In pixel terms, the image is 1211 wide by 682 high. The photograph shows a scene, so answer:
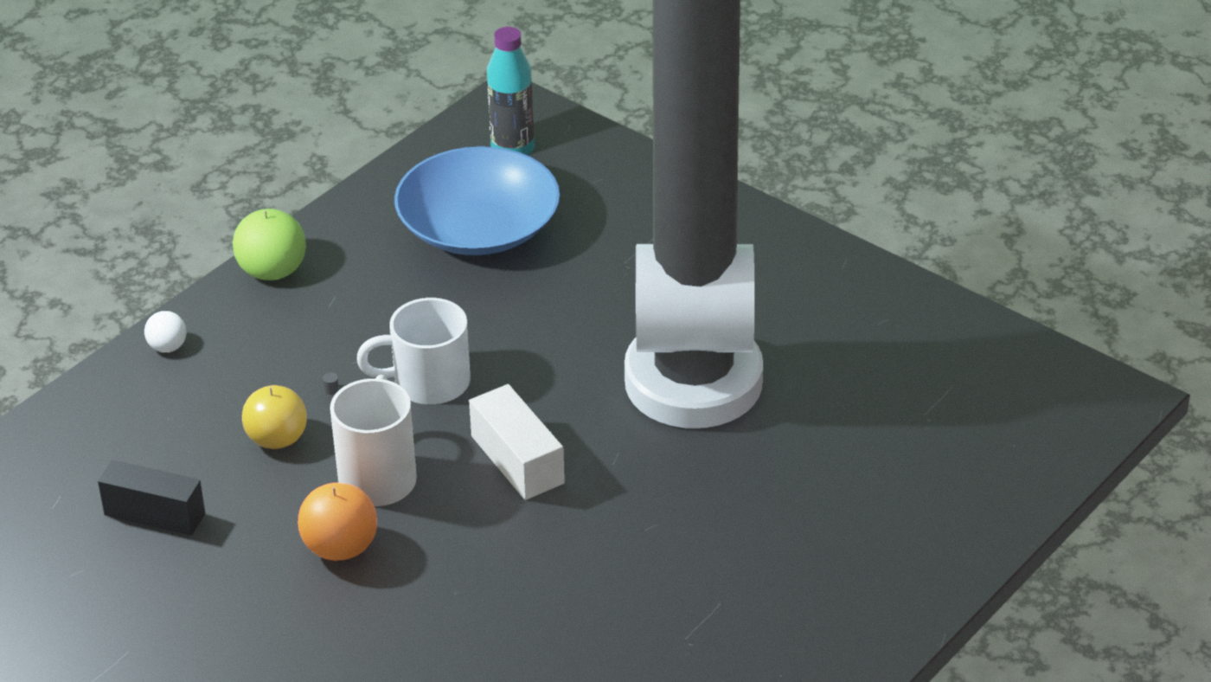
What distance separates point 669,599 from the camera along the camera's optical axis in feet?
8.24

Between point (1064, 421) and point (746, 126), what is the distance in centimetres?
162.1

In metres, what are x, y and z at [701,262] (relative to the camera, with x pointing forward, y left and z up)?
(2.598, -0.093, 0.076)

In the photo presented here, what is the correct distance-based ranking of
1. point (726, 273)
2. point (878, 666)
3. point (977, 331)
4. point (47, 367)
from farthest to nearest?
point (47, 367) > point (977, 331) > point (726, 273) > point (878, 666)

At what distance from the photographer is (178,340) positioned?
2.77m

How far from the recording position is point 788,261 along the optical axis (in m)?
2.89

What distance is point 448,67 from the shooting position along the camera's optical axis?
4372 millimetres

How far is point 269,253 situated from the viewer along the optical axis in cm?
282.9

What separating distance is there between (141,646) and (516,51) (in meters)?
0.84

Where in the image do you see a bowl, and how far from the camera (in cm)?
(477,199), 297.2 cm

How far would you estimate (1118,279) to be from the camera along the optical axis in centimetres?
393.8

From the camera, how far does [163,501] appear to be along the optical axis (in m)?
2.56

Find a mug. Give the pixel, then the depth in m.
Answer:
(425, 350), 2.675 m

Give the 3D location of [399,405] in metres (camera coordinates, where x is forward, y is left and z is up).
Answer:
(2.610, 0.203, -0.063)

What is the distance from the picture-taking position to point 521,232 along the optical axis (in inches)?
115.11

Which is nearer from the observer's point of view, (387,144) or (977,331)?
(977,331)

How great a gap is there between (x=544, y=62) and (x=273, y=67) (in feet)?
1.46

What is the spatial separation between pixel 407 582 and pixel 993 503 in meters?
0.58

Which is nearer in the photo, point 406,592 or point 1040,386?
point 406,592
